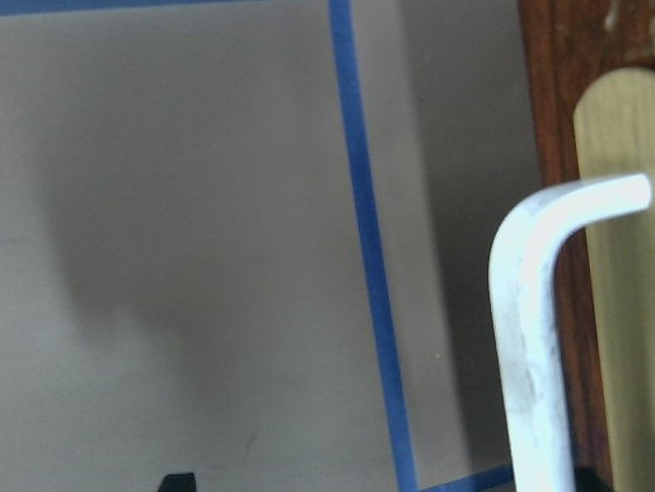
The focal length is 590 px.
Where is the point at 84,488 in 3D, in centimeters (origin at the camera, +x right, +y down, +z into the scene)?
(-9.9, 9.9, 23.5)

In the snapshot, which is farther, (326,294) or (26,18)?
(326,294)

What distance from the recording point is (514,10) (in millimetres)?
277

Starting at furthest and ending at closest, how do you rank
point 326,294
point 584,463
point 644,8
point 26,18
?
point 326,294 → point 26,18 → point 584,463 → point 644,8

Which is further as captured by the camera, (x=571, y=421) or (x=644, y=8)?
(x=571, y=421)

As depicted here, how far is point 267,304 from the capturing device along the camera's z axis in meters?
0.251

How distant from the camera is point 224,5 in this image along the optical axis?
0.239 metres

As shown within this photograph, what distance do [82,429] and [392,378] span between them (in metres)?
0.134

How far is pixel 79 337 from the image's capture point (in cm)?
23.1

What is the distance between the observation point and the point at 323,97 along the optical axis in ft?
0.830

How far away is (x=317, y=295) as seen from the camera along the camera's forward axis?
25.8cm

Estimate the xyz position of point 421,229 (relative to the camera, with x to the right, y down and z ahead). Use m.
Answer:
(0.043, -0.007, 0.270)

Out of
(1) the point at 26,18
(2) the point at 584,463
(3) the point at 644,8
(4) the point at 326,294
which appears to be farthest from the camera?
(4) the point at 326,294

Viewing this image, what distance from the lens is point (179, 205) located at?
239 millimetres

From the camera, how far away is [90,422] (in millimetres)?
234

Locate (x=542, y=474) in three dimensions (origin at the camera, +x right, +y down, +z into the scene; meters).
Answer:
(0.047, 0.050, 0.127)

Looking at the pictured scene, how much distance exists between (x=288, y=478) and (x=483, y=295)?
0.125 meters

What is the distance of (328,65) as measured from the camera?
0.830 feet

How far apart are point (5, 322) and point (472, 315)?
0.200 meters

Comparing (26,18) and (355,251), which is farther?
(355,251)

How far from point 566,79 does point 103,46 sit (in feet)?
0.547

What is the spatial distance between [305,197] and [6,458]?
15.8cm

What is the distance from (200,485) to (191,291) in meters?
0.084
